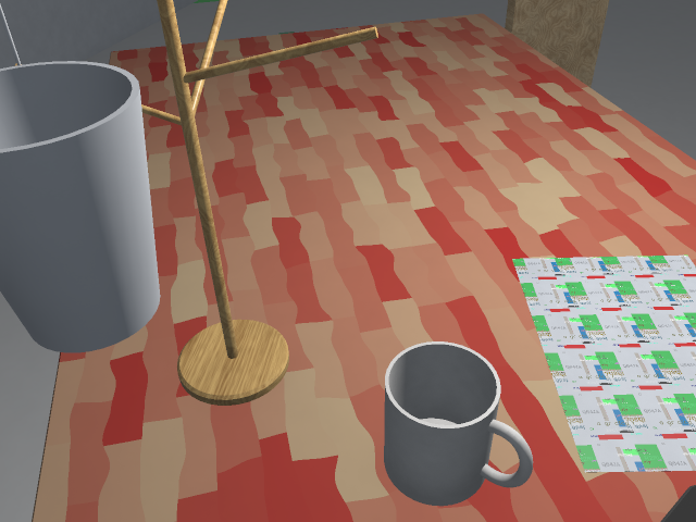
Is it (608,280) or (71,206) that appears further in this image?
(608,280)

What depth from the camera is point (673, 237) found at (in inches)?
31.23

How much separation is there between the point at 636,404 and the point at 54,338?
50.9 centimetres

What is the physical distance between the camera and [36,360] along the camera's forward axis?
5.673 ft

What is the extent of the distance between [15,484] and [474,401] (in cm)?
128.6

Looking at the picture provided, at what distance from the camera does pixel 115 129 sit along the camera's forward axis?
0.238 meters

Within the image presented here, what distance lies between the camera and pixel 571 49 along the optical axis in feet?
7.961

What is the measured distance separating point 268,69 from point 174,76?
0.884 metres

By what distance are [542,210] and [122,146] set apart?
2.291 ft

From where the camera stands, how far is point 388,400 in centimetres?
47.8

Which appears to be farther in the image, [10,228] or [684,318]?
[684,318]

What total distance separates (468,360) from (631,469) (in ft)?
0.552

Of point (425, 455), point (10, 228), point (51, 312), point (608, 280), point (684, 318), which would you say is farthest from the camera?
point (608, 280)

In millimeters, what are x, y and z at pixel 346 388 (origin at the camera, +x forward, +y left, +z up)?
(610, 2, -123)

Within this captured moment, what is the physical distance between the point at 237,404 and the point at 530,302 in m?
0.335

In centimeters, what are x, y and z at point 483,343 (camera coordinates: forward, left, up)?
(65.5, -14.0, -8.5)

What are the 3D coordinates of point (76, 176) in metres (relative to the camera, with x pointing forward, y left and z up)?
(0.233, 0.100, 0.031)

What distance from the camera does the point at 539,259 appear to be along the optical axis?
2.509 ft

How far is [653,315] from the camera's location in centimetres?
68.0

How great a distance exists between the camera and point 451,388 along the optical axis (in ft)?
1.791

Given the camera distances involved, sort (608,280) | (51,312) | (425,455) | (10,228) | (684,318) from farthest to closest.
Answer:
(608,280) > (684,318) > (425,455) > (51,312) > (10,228)

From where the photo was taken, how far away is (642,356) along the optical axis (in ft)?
2.079

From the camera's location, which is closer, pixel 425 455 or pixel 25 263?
pixel 25 263
